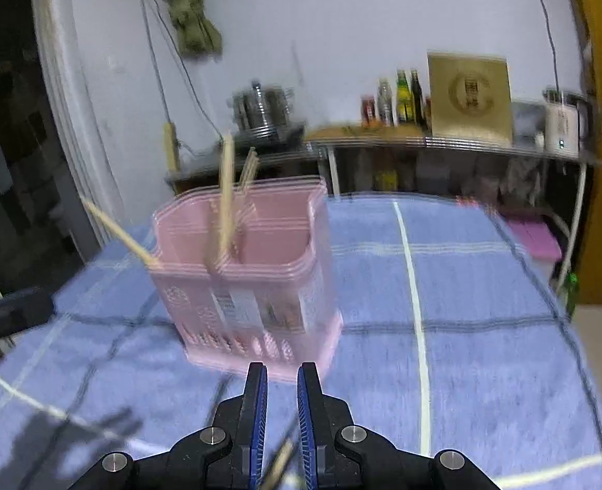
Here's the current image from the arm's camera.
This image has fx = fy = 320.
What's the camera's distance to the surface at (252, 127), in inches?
That's 51.8 inches.

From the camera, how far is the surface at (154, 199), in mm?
About 1306 millimeters.

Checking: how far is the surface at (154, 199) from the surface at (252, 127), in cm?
Around 53.0 centimeters, point to point.

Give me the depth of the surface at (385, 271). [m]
The surface at (385, 271) sits about 0.379 meters away.

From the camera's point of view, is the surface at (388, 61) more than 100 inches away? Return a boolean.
False

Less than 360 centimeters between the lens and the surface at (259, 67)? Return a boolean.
True

